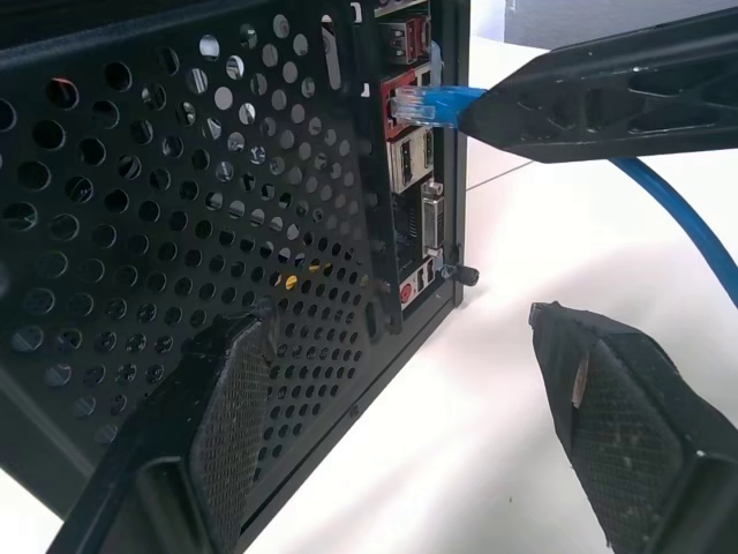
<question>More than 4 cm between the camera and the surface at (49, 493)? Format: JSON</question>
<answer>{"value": true}</answer>
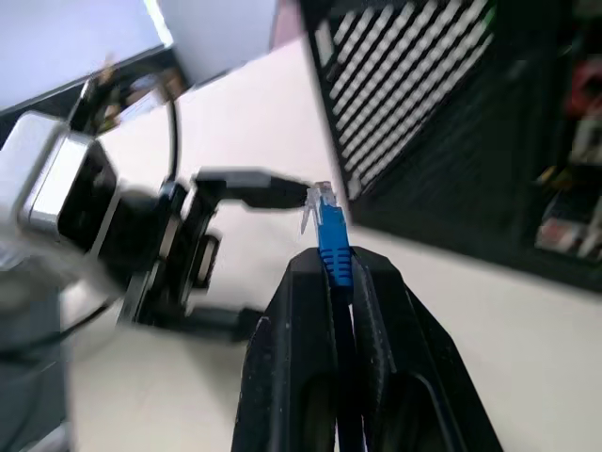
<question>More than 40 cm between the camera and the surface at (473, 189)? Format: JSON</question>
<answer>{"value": false}</answer>
